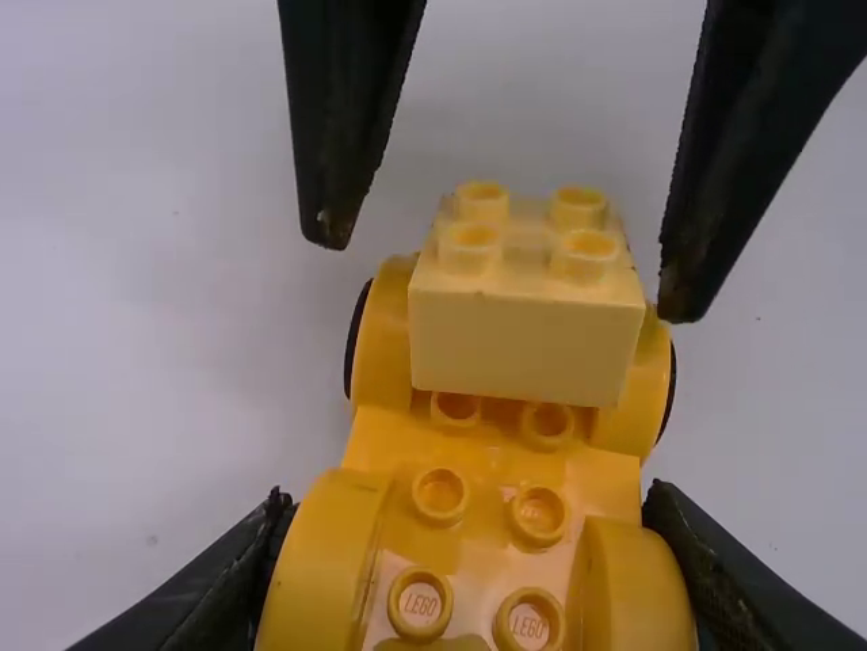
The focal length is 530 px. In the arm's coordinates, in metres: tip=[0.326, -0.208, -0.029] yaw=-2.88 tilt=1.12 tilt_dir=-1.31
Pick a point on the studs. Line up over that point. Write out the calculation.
Studs: pixel (421, 604)
Going straight down, the gripper lands at: (447, 522)
Error right in the picture ≈ -0.003 m
Error up in the picture ≈ -0.016 m
Picture right, in the arm's axes = (cos(yaw), sin(yaw)) = (cos(-2.88), sin(-2.88)) = (-0.966, -0.259)
Picture up, in the arm's axes = (-sin(yaw), cos(yaw)) = (0.259, -0.966)
Move = error right * picture right + error up * picture up = -0.003 * (-0.966, -0.259) + (-0.016) * (0.259, -0.966) = (-0.001, 0.016) m
New position = tip + move = (0.326, -0.208) + (-0.001, 0.016) = (0.325, -0.192) m
Length of the move = sqrt((-0.001)^2 + 0.016^2) = 0.016 m
Lined up before moving (within 0.02 m)? 0.016 < 0.02, so yes
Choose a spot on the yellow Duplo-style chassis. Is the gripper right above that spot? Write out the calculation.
Yellow Duplo-style chassis: pixel (516, 468)
Going straight down, the gripper lands at: (447, 522)
Error right in the picture ≈ 0.012 m
Error up in the picture ≈ 0.006 m
Picture right, in the arm's axes = (cos(yaw), sin(yaw)) = (cos(-2.88), sin(-2.88)) = (-0.966, -0.259)
Picture up, in the arm's axes = (-sin(yaw), cos(yaw)) = (0.259, -0.966)
Move = error right * picture right + error up * picture up = 0.012 * (-0.966, -0.259) + 0.006 * (0.259, -0.966) = (-0.010, -0.009) m
New position = tip + move = (0.326, -0.208) + (-0.010, -0.009) = (0.316, -0.217) m
Length of the move = sqrt((-0.010)^2 + (-0.009)^2) = 0.013 m
Lined up (within 0.02 m)? 0.013 < 0.02, so yes
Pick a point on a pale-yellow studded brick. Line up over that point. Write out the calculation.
Pale-yellow studded brick: pixel (524, 334)
Going straight down, the gripper lands at: (447, 522)
Error right in the picture ≈ 0.012 m
Error up in the picture ≈ 0.017 m
Picture right, in the arm's axes = (cos(yaw), sin(yaw)) = (cos(-2.88), sin(-2.88)) = (-0.966, -0.259)
Picture up, in the arm's axes = (-sin(yaw), cos(yaw)) = (0.259, -0.966)
Move = error right * picture right + error up * picture up = 0.012 * (-0.966, -0.259) + 0.017 * (0.259, -0.966) = (-0.007, -0.020) m
New position = tip + move = (0.326, -0.208) + (-0.007, -0.020) = (0.319, -0.228) m
Length of the move = sqrt((-0.007)^2 + (-0.020)^2) = 0.021 m
Lined up before moving (within 0.02 m)? 0.021 >= 0.02, so no
